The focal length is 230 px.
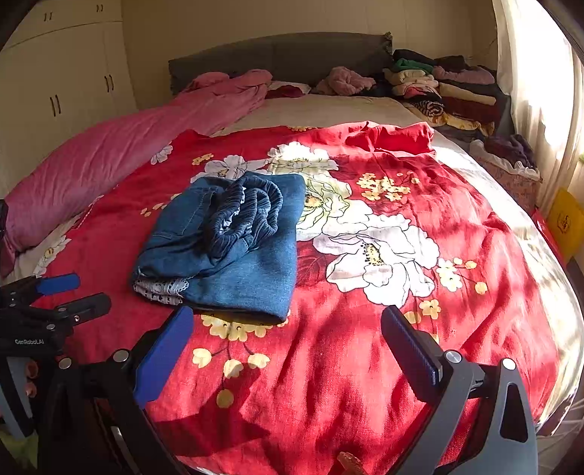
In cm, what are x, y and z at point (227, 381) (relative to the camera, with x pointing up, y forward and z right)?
(-11.8, 15.8, -5.3)

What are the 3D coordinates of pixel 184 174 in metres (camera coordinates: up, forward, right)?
(0.135, 0.443, -0.227)

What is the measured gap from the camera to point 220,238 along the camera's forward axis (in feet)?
0.68

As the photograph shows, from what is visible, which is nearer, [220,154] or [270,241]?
[270,241]

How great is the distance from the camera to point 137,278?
203mm

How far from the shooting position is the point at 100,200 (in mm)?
427

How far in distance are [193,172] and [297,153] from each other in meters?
0.22

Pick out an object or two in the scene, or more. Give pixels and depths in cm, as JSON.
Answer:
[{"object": "grey headboard", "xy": [282, 59], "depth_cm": 158.6}]

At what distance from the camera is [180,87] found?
177.9cm

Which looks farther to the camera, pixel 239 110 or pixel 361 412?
pixel 239 110

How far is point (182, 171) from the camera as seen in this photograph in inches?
17.75

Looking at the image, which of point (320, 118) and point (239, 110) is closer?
point (320, 118)

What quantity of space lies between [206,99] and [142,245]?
2.961ft

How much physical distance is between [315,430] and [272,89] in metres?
1.90

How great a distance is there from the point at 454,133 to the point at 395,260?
64.06 inches

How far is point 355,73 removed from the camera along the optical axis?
4.651 feet

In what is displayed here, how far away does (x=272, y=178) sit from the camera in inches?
13.63

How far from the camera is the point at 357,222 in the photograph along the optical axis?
0.937ft
